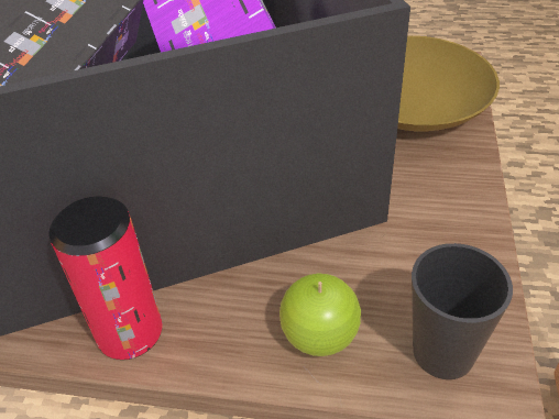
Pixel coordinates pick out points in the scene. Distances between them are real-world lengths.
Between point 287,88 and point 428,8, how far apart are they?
7.171ft

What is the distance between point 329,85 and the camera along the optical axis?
1.442 feet

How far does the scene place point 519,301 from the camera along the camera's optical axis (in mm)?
505

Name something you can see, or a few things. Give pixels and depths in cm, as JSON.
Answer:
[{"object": "box", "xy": [25, 28], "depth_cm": 43.4}, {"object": "can", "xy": [108, 275], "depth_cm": 40.9}, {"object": "cup", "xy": [460, 295], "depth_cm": 46.1}]

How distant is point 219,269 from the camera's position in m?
0.540

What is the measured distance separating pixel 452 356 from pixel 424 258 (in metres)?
0.070

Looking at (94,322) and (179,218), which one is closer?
(94,322)

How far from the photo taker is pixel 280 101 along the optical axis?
0.435 meters

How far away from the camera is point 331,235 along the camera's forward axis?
22.05 inches

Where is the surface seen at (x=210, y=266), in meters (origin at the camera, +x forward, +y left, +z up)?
(0.533, 0.060, -0.050)

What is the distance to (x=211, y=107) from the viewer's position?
41.9 cm

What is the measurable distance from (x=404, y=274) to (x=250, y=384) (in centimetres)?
16.3

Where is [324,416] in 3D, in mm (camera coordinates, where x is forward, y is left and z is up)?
(456, -33, -151)

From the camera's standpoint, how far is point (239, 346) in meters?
0.488

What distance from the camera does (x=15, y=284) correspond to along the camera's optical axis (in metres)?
0.471

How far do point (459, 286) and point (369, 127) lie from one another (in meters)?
0.140

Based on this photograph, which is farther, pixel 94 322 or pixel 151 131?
pixel 94 322
